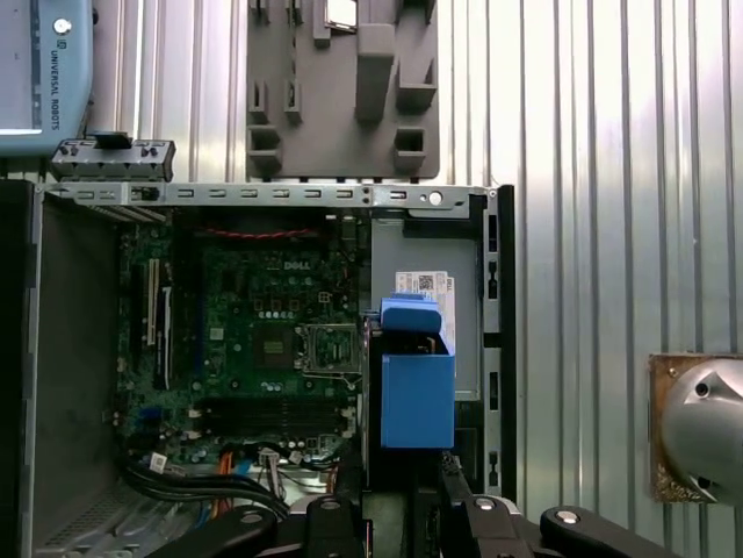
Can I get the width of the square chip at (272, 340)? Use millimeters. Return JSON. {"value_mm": 40}
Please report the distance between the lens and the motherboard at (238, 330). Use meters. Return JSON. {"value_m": 0.465}
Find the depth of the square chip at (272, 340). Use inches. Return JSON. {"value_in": 18.3}
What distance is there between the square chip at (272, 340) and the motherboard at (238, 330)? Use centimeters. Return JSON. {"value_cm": 3.5}
